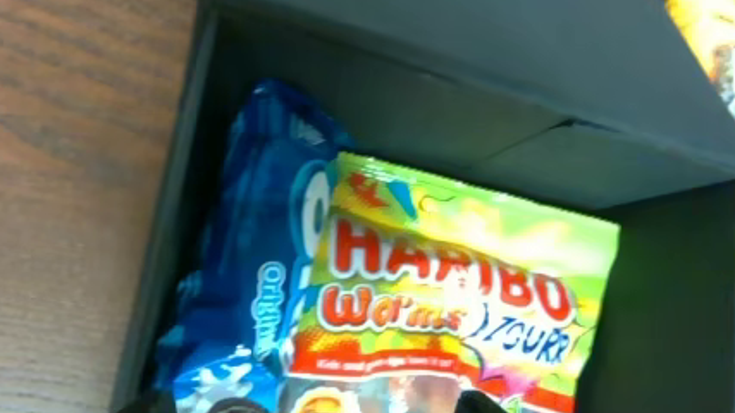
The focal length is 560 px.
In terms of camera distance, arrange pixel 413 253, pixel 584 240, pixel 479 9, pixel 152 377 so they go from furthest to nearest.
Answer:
pixel 584 240 > pixel 413 253 > pixel 479 9 > pixel 152 377

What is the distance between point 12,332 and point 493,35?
0.191m

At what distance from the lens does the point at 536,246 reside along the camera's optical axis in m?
0.240

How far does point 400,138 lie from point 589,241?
0.324ft

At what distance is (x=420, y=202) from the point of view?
0.733ft

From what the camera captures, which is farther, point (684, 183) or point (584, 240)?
point (584, 240)

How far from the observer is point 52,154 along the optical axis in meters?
0.195

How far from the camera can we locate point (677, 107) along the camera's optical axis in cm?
21.0

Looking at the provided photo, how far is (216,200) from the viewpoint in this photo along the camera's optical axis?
178 mm

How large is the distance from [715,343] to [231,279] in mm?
169

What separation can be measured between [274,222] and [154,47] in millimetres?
98

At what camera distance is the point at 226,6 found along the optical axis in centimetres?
14.7

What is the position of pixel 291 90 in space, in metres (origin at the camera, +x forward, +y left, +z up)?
(0.182, 0.025, 0.038)

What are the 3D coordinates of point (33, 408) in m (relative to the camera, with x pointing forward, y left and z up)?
(0.179, 0.115, -0.070)

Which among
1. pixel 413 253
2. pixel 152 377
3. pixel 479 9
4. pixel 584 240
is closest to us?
pixel 152 377

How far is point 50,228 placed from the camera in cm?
19.1

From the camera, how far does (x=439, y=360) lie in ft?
0.707

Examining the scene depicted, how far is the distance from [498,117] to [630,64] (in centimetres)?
6.1

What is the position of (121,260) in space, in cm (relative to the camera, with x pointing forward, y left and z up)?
(19.8, 9.1, -2.0)

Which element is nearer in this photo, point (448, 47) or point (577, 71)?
point (448, 47)

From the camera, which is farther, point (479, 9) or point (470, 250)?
point (470, 250)

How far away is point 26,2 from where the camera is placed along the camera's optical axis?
0.657ft
